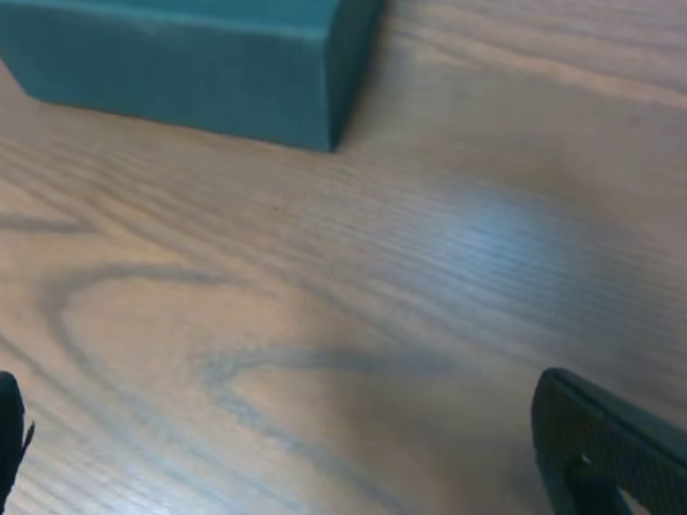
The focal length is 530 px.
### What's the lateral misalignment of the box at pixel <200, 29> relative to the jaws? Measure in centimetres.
left: 3.3 centimetres

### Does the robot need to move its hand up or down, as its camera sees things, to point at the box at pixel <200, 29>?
up

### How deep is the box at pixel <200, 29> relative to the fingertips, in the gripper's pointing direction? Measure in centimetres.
approx. 18.5 centimetres

